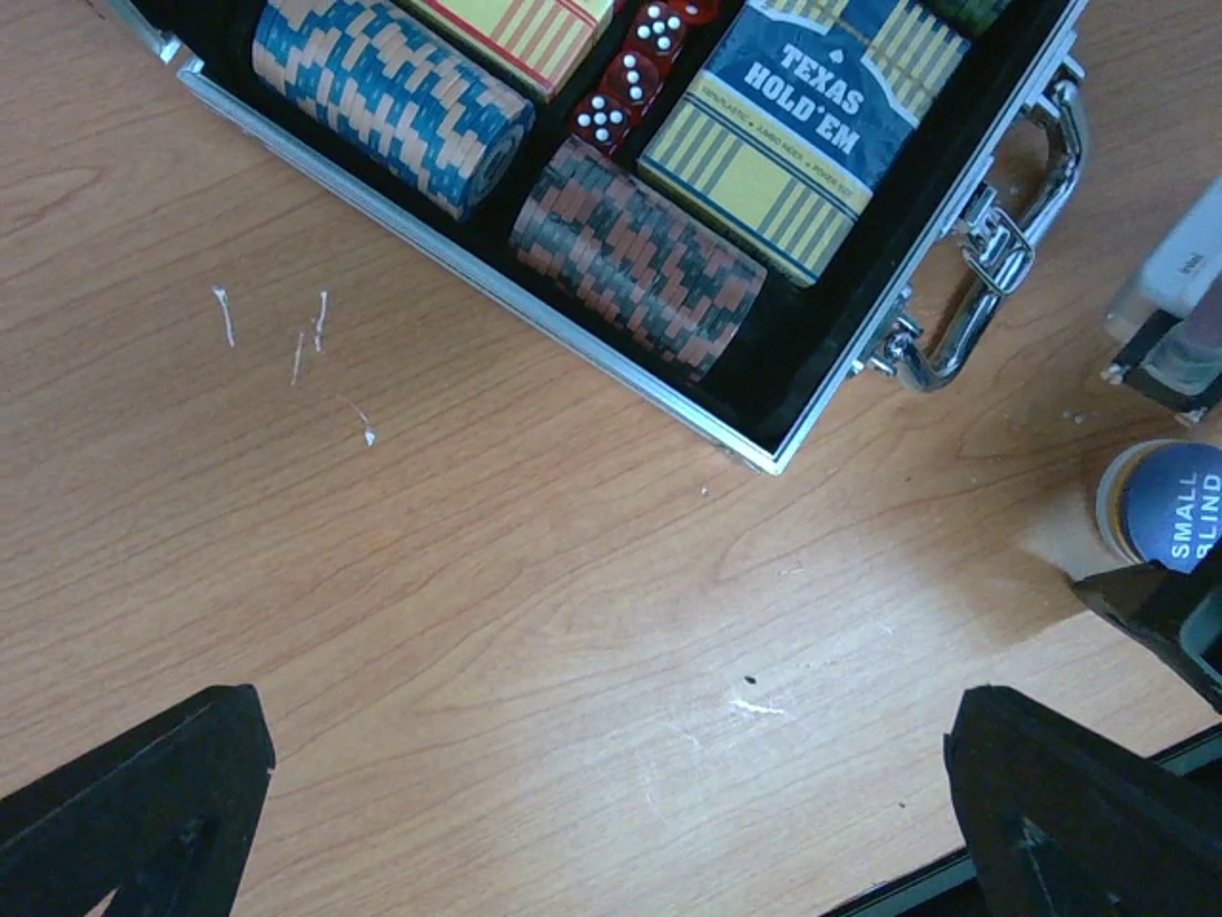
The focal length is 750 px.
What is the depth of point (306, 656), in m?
0.242
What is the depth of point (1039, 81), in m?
0.223
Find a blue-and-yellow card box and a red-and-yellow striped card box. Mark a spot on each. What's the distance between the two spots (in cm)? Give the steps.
Blue-and-yellow card box: pixel (778, 144), depth ≈ 22.4 cm
Red-and-yellow striped card box: pixel (537, 39), depth ≈ 21.8 cm
Difference across the image ≈ 7.7 cm
Depth difference = 22.4 - 21.8 = 0.6 cm
Total distance = sqrt(difference across the image^2 + depth difference^2) = sqrt(7.7^2 + 0.6^2) = 7.7 cm
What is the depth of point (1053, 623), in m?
0.263
